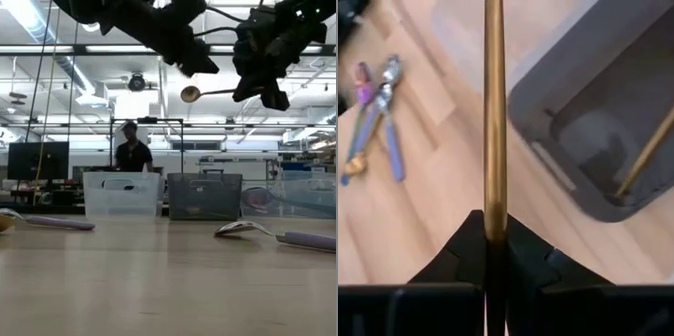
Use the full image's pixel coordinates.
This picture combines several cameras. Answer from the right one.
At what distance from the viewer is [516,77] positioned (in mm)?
268

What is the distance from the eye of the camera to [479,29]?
1.315ft

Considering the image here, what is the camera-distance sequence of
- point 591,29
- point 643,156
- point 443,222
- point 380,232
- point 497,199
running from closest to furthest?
point 497,199, point 591,29, point 643,156, point 443,222, point 380,232

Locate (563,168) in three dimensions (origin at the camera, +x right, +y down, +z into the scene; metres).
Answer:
(0.050, 0.001, 0.281)

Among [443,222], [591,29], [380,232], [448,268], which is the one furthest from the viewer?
[380,232]

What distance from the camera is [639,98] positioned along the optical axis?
303 millimetres

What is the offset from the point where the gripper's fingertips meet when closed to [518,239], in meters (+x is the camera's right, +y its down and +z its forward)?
(0.008, 0.000, -0.028)

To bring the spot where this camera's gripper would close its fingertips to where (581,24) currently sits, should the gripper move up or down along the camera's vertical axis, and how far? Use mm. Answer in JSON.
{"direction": "up", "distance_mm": 136}

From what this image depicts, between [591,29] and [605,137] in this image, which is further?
[605,137]

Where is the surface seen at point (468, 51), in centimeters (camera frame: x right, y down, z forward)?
(-5.2, -15.7, 40.5)

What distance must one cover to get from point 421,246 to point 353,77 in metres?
0.33

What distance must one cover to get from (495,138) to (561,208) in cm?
24.7

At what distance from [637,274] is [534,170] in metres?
0.14

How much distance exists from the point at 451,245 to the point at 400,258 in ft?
1.24

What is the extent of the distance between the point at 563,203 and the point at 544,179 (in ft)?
0.11

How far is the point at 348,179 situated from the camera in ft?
1.58

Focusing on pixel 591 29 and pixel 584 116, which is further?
pixel 584 116

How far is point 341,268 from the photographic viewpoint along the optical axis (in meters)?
0.46

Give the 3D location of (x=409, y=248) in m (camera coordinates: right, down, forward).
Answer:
(-0.134, 0.112, 0.403)

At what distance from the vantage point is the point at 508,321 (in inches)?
3.25

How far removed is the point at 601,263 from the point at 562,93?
0.17 meters

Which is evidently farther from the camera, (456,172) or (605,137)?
(456,172)

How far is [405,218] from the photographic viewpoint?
0.41 m

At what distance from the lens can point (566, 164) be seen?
0.30m

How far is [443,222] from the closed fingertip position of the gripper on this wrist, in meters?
0.29

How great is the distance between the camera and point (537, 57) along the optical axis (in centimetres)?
26.2

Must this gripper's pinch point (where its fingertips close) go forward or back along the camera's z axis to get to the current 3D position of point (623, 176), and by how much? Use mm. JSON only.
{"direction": "forward", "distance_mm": 191}
